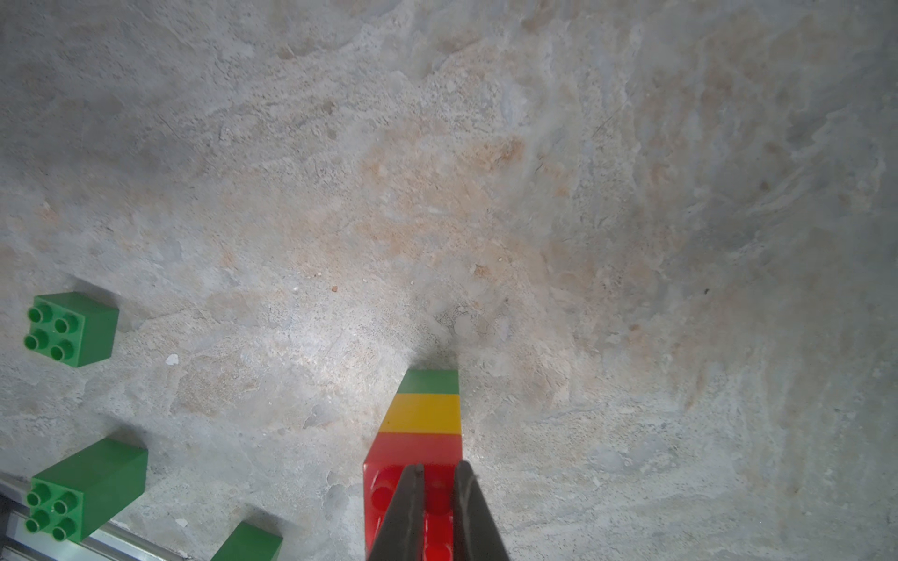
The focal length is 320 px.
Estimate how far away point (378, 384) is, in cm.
19.8
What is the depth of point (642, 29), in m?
0.163
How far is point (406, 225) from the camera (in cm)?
18.3
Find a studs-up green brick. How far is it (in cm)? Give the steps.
Location: (73, 324)
Endpoints: (64, 363), (76, 292)
Size in pixels = sqrt((76 - 64)^2 + (363 - 292)^2) = 72 px
Physical size: about 4.1 cm
Depth = focal length * physical size / size in pixels = 320 * 4.1 / 72 = 18.2 cm
